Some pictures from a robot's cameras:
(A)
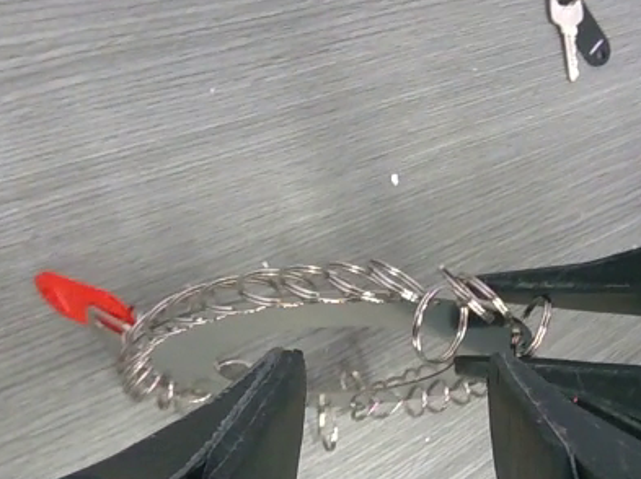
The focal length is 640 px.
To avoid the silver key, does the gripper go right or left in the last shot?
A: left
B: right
A
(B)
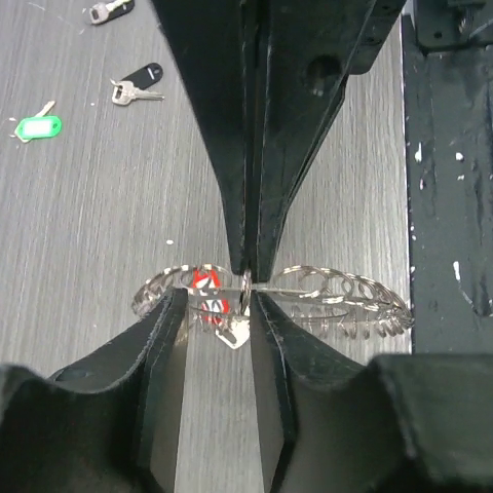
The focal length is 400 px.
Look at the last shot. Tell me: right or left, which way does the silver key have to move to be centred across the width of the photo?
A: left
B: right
B
